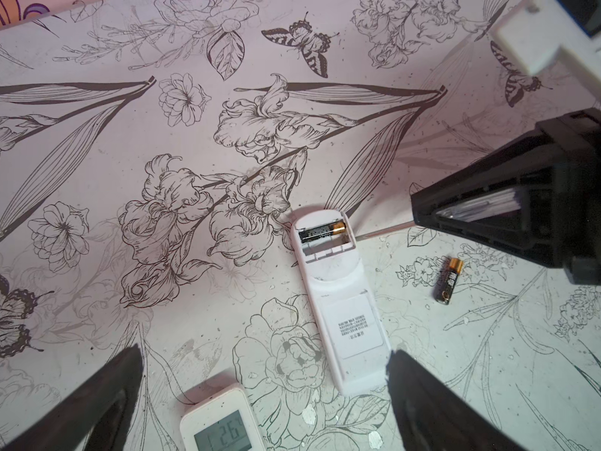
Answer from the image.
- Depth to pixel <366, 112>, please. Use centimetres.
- About 30.2 centimetres.
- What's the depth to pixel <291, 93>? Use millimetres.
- 291 millimetres from the camera.
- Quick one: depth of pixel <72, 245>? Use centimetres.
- Around 20.8 centimetres.
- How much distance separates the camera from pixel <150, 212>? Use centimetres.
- 23.0 centimetres from the camera.
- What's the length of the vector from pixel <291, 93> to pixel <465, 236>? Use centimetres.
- The distance is about 21.6 centimetres.
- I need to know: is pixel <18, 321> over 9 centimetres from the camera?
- yes
